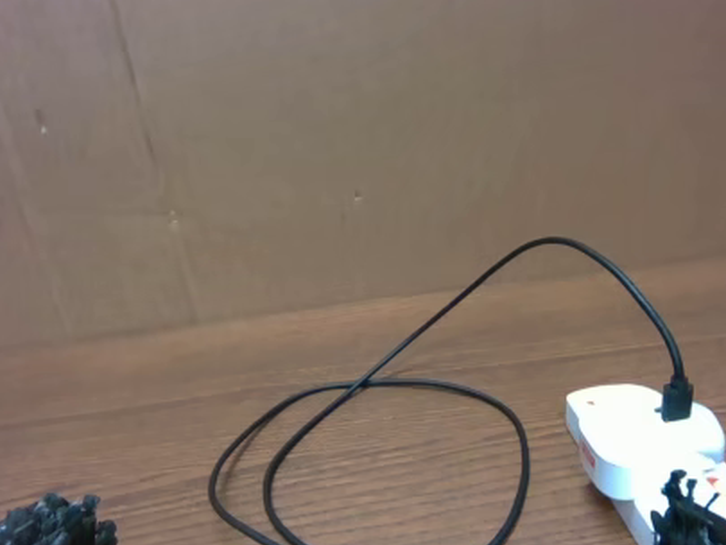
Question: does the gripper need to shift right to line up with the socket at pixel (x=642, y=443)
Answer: Yes

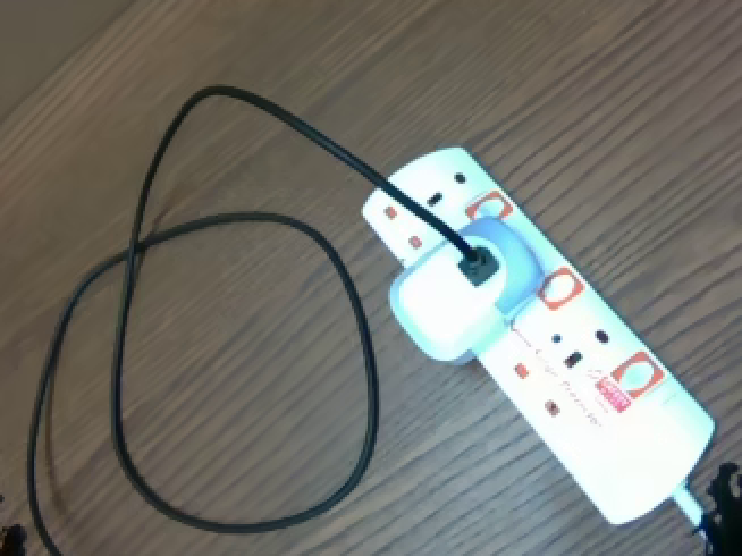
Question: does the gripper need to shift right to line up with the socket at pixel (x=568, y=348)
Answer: Yes

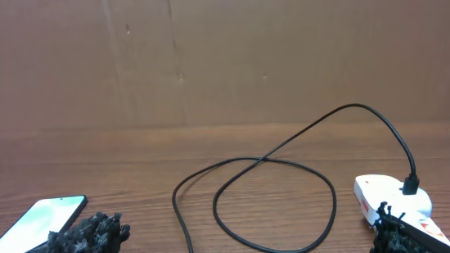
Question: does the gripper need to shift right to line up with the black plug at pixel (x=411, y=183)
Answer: Yes

